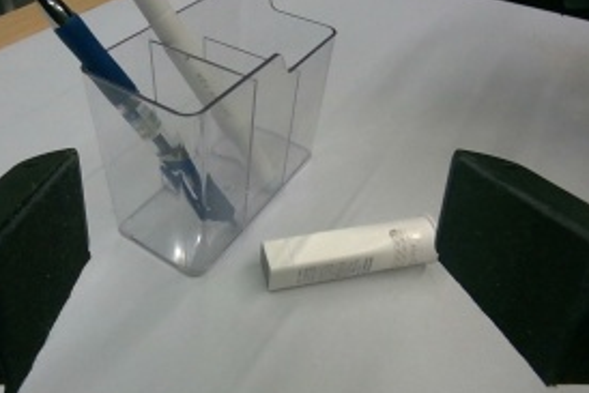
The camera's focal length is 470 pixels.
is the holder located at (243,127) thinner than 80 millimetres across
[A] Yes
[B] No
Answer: [B]
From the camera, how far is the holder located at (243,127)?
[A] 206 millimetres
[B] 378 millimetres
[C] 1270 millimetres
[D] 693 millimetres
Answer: [A]
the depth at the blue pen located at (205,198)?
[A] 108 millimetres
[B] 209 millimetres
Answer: [B]
